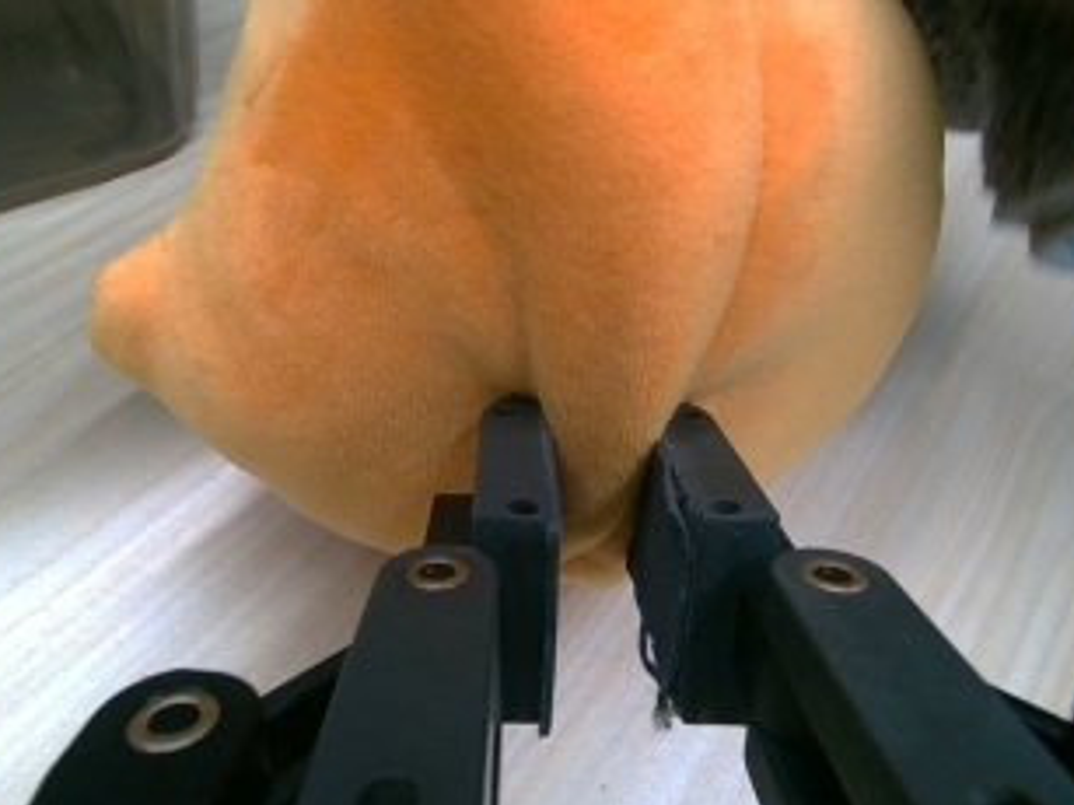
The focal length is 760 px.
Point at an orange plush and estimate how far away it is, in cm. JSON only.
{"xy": [578, 201], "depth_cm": 8.9}
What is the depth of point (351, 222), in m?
0.09
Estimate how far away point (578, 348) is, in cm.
9.2
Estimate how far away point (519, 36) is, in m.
0.08
